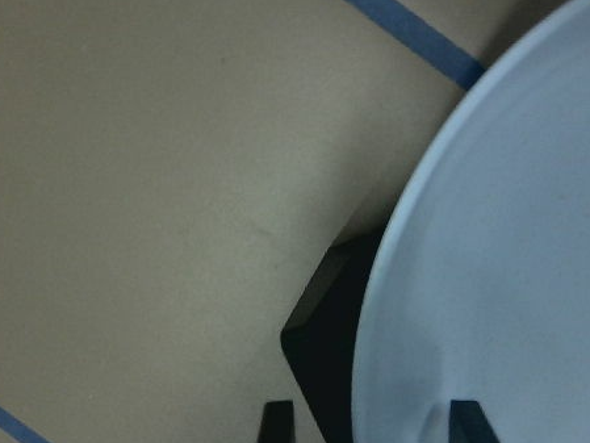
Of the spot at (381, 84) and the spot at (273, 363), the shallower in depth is the spot at (381, 84).
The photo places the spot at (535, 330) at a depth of 18.9 centimeters.
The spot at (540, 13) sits 19.0 centimeters from the camera.
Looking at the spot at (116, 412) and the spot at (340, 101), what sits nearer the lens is the spot at (340, 101).
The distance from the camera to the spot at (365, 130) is 21.0 centimeters.
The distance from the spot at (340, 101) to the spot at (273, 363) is 10.5 centimeters.
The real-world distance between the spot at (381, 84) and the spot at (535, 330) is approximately 9.5 centimeters.
